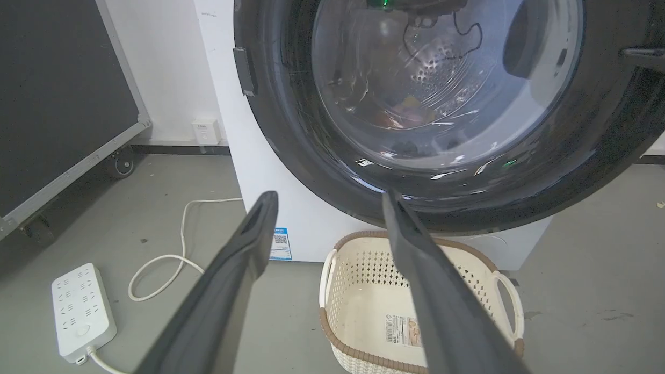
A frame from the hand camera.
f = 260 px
<question>What distance separates point (70, 108) from the black wheeled flight case located at (50, 92)? In millimeters, please.</question>
<answer>70 mm</answer>
<question>Between point (284, 74) and point (583, 310), what's the distance? In millimeters, please.</question>
<answer>778 mm</answer>
<question>Which one is farther, camera-wise: the black wheeled flight case located at (50, 92) or point (486, 244)?</question>
<answer>The black wheeled flight case located at (50, 92)</answer>
